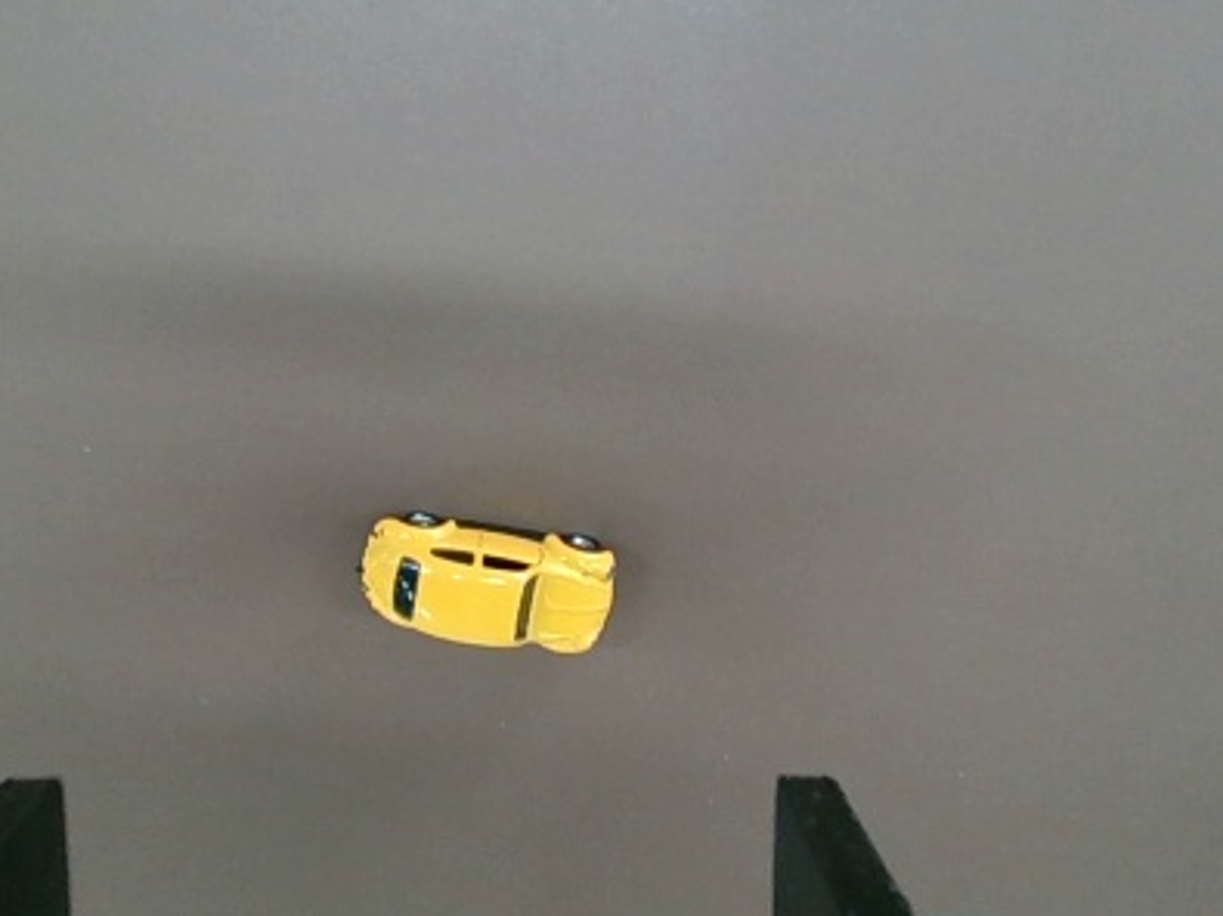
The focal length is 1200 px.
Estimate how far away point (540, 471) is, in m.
0.513
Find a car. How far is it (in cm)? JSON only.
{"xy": [484, 583], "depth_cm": 48.3}
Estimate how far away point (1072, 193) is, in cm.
48.3
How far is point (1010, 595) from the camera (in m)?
0.523
